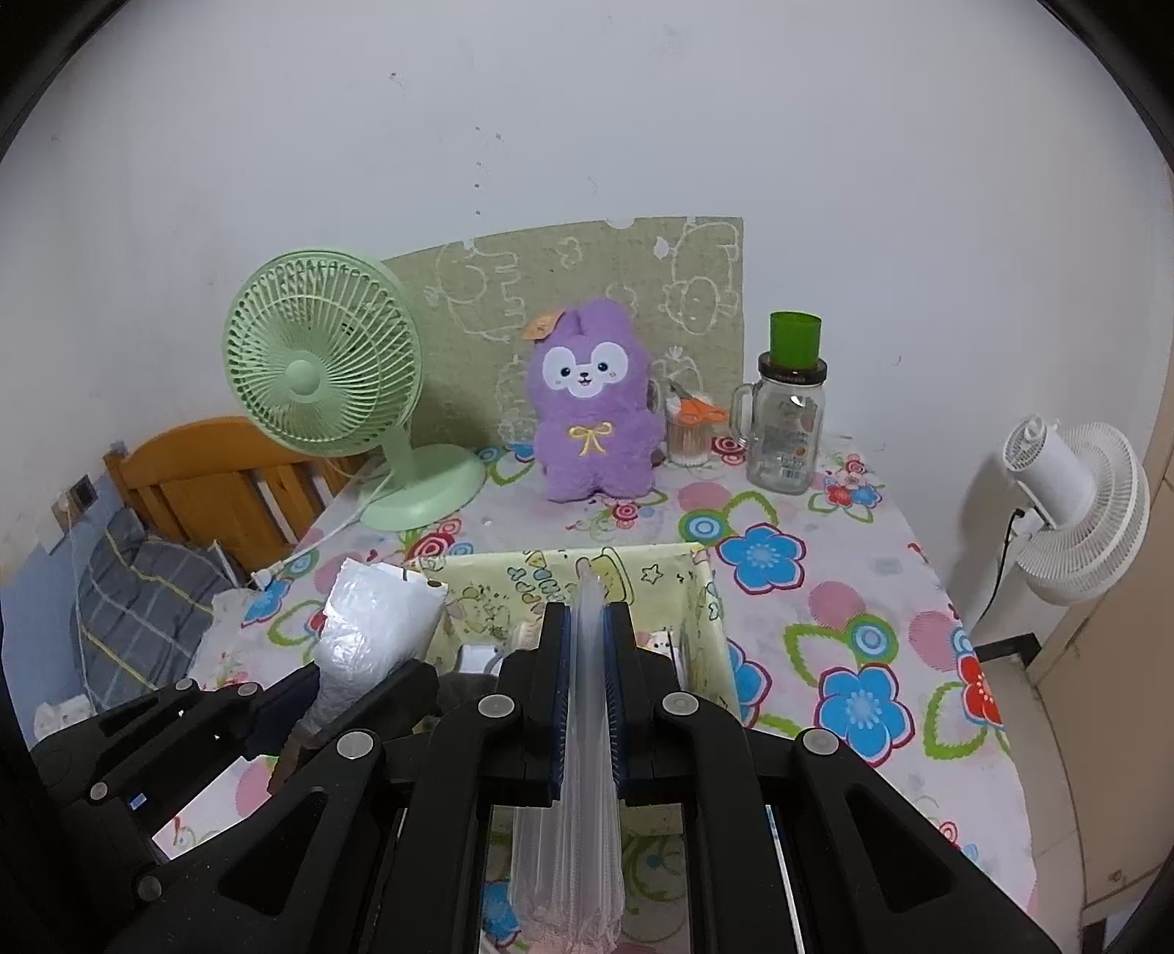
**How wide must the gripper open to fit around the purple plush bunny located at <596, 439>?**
11.8 cm

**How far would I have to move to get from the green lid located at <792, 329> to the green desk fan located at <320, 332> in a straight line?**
42.1 cm

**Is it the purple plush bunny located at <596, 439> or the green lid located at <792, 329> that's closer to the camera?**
The green lid

